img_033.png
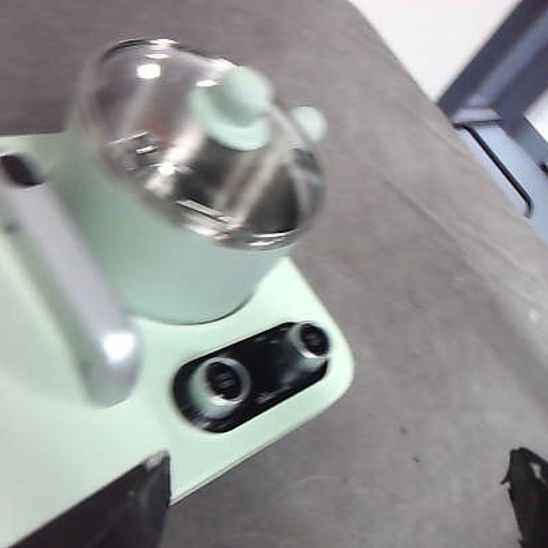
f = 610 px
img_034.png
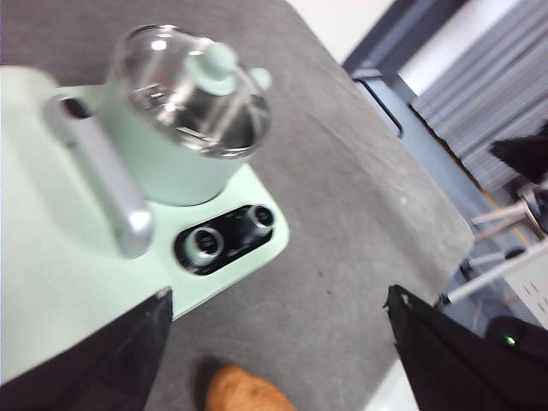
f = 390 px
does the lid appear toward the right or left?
left
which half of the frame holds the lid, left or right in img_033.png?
left
